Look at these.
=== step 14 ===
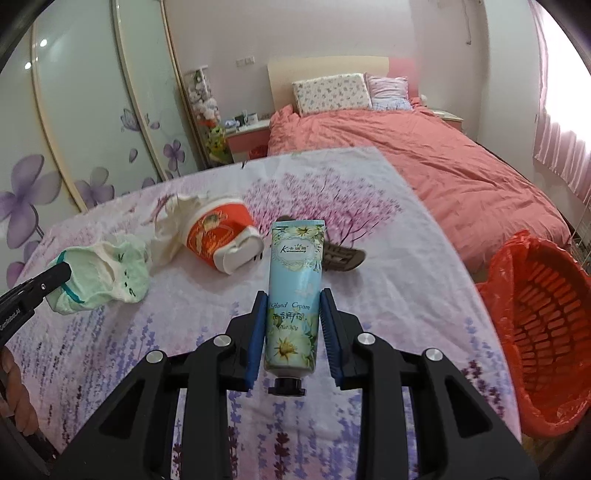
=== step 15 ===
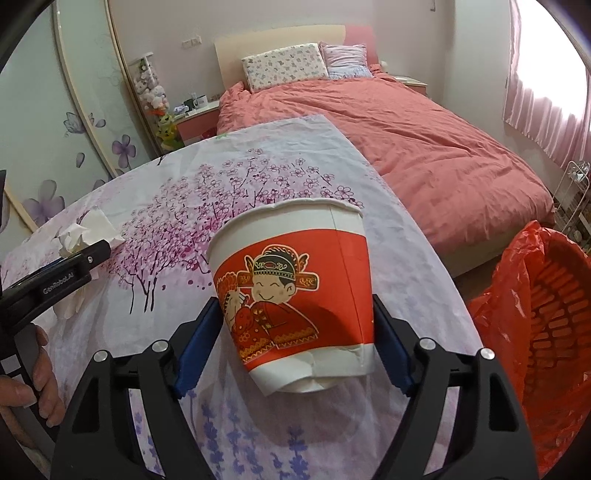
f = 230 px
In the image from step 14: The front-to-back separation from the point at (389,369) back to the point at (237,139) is 1769 mm.
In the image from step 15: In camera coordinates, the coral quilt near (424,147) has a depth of 719 mm.
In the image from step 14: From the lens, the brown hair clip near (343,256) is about 209 mm away.
